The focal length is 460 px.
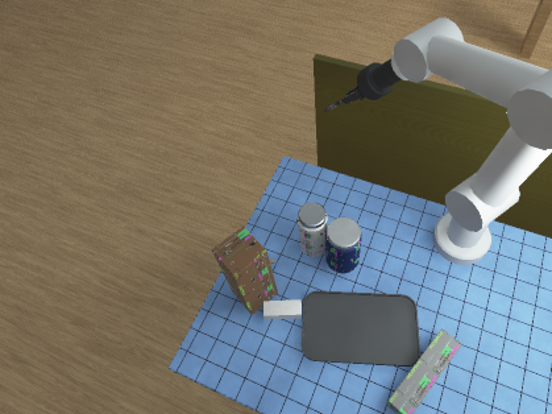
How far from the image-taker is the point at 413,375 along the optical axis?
0.867 m

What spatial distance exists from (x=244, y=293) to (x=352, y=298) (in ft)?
0.805

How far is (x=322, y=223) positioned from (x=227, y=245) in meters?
0.203

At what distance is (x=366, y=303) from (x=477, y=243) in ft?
0.904

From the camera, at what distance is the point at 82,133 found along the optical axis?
2376 millimetres

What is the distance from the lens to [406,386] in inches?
33.78

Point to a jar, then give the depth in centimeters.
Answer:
(343, 244), 91.4 centimeters

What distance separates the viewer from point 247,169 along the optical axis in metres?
2.157

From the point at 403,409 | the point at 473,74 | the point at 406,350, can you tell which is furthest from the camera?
the point at 406,350

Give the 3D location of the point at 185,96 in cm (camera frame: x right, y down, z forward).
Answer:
(-47.9, -58.3, 244.2)

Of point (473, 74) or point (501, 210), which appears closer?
point (473, 74)

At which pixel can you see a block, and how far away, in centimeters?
(282,309), 97.3 centimeters

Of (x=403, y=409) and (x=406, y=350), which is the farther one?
(x=406, y=350)

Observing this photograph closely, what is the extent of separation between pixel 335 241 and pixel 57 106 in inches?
83.75

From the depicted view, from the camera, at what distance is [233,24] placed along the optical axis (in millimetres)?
2717

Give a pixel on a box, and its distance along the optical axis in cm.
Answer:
(423, 375), 86.5 cm

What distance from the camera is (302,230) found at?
95.4cm

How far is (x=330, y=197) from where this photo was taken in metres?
1.129

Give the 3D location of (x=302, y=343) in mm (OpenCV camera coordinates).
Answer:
(54, 275, 947)

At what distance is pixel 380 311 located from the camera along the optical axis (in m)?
0.970
